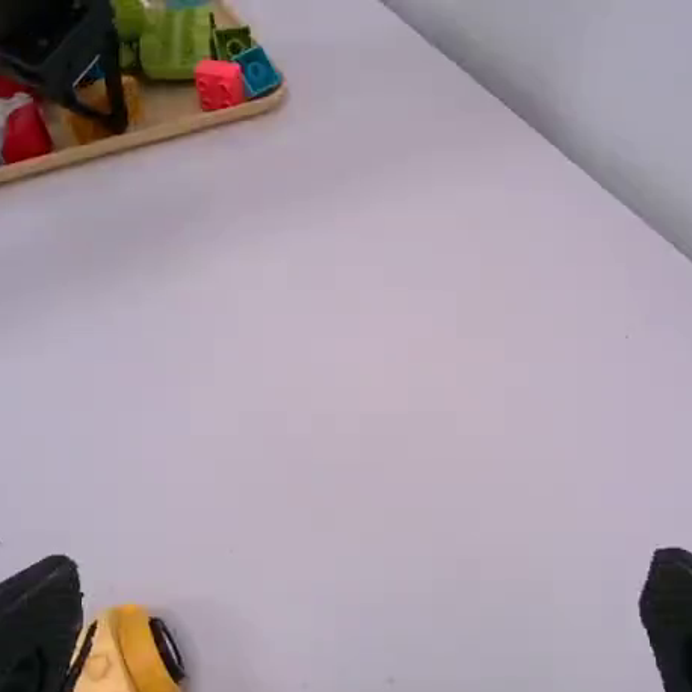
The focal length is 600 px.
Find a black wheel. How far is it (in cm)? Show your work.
Location: (163, 638)
Endpoints: (151, 617), (182, 678)
Apparent size = sqrt((182 - 151)^2 + (678 - 617)^2) = 68 px
Real size ≈ 2.7 cm
Distance = focal length * real size / apparent size = 600 * 2.7 / 68 = 23.8 cm
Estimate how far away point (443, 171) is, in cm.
44.4
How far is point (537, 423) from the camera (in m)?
0.321
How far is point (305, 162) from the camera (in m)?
0.444
